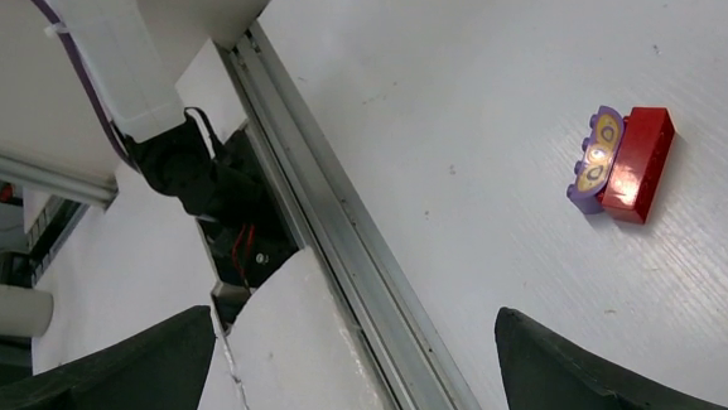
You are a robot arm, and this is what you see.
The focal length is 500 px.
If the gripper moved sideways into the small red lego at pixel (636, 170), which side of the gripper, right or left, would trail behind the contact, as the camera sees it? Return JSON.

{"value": "left"}

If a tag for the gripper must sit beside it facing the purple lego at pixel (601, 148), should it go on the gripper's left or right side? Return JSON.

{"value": "right"}

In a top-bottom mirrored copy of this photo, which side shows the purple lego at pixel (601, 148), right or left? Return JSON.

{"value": "right"}

